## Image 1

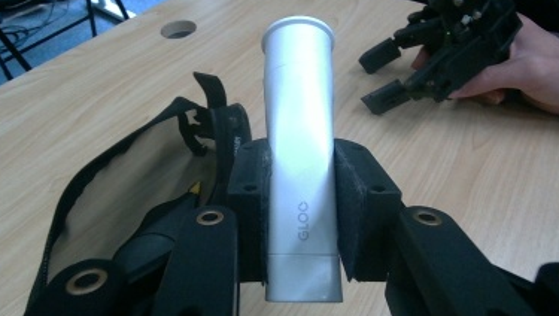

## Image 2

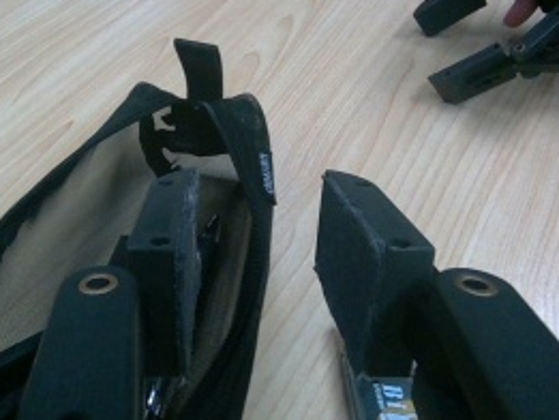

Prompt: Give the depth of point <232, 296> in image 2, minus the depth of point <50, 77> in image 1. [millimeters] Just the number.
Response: -167

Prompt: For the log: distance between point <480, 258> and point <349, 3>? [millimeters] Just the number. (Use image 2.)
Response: 217

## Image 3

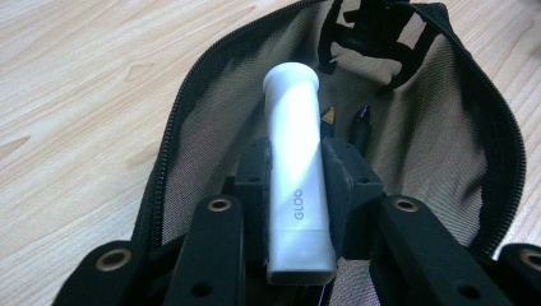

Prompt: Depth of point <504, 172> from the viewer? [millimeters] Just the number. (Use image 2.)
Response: 269

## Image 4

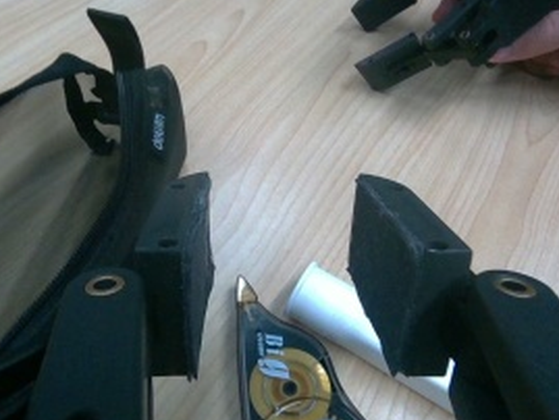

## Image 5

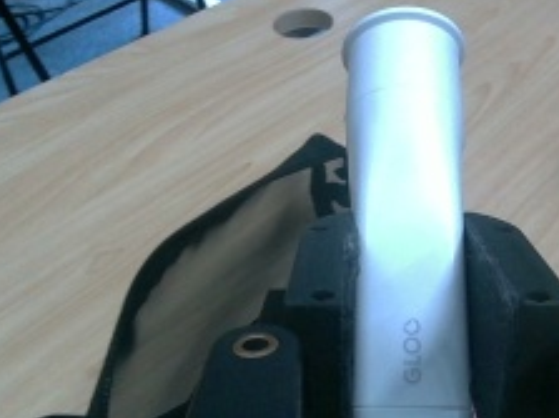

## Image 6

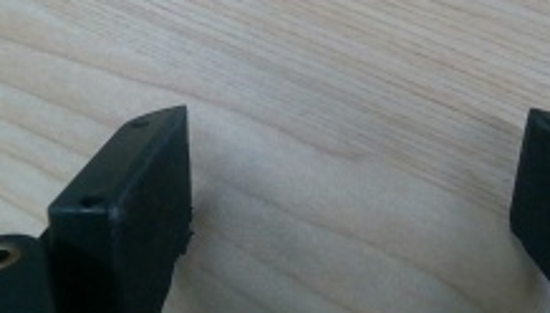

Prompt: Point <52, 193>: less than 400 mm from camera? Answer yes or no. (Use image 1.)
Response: Yes.

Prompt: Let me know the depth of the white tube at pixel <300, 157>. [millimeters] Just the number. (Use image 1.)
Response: 100

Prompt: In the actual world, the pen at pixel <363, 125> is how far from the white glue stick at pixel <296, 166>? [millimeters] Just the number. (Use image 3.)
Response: 83

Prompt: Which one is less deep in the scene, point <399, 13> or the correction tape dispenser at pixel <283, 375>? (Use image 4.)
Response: correction tape dispenser at pixel <283, 375>

